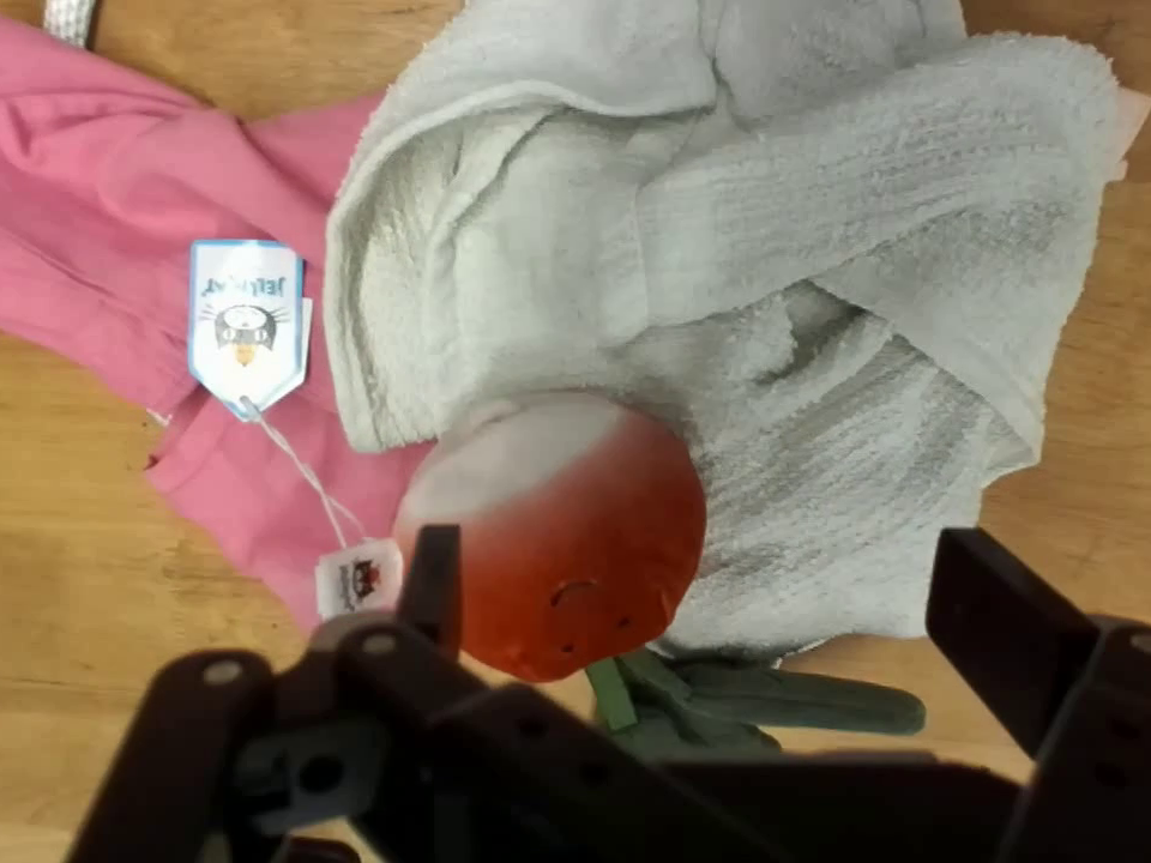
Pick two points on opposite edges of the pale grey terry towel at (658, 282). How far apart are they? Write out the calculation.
Physical size ~ 20.8 cm
Endpoints: (338, 194), (1044, 389)
Size in the image = sqrt((1044 - 338)**2 + (389 - 194)**2) = 732 px
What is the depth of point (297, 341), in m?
0.260
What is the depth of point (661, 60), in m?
0.233
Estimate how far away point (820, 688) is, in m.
0.276
